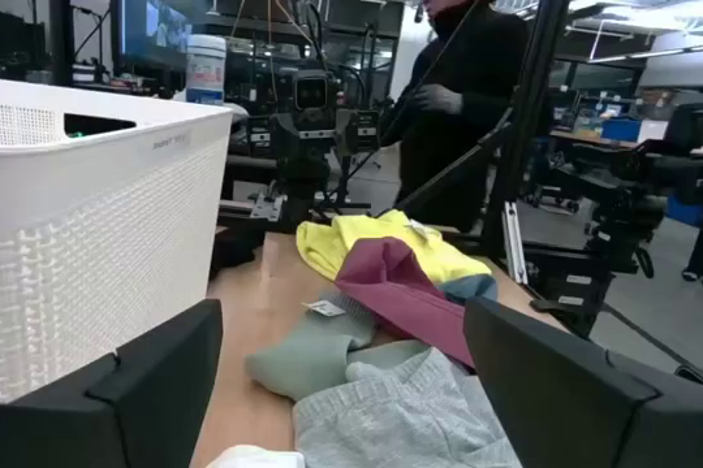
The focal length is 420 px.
Is the sage-green cloth located at column 296, row 368 on the left or right of the gripper as seen in the photo?
Answer: That's left.
What lateral offset separates the white basket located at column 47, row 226 from the gripper's fingertips? Report lengths in inches.
Answer: It comes to 3.6 inches left.
how much further does the gripper need to advance to be level with the small tag located at column 326, row 307
Report lengths in inches.
Answer: Around 13.4 inches forward.
How much space is there between your fingertips and the grey cloth located at column 406, row 417? Report lengths in inches.
Answer: About 8.9 inches from the grey cloth located at column 406, row 417.
